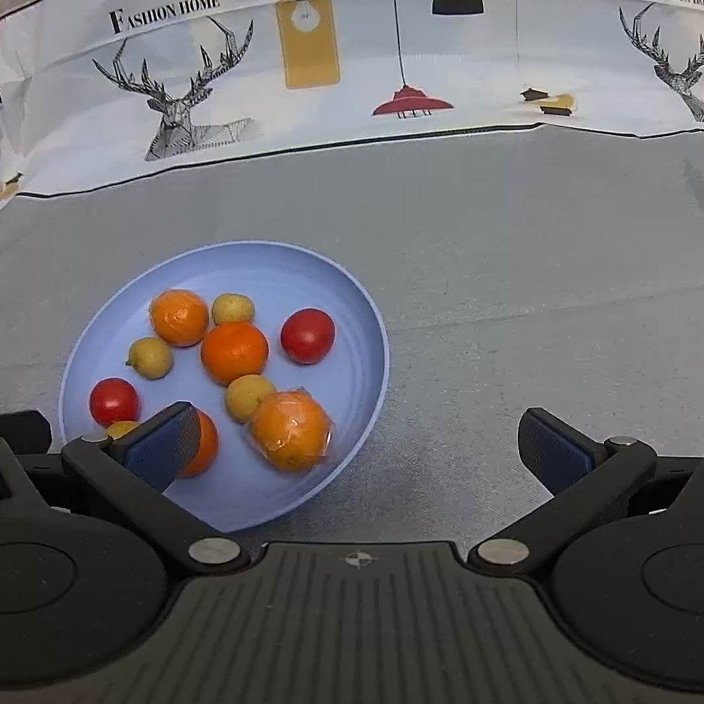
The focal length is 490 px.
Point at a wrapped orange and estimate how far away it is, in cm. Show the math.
Location: (292, 429)
Edges: (266, 396), (316, 464)
Size in pixels = sqrt((316 - 266)^2 + (464 - 396)^2) = 84 px
Physical size: about 4.1 cm
Distance = focal length * physical size / size in pixels = 490 * 4.1 / 84 = 23.9 cm
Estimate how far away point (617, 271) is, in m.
0.31
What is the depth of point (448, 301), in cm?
30.8
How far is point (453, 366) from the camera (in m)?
0.28
